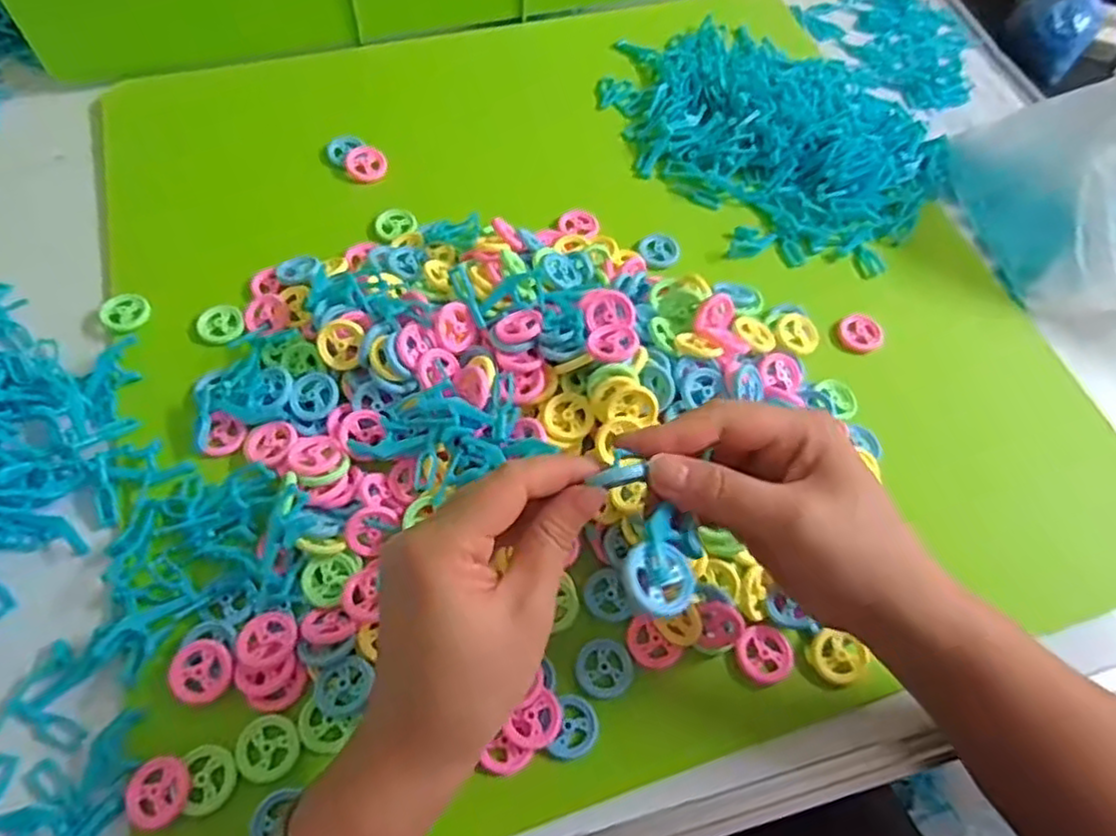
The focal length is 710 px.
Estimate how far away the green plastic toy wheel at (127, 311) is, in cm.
46.3
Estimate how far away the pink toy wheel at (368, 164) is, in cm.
54.1
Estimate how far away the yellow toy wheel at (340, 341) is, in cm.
42.8
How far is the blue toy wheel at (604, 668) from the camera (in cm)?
37.0
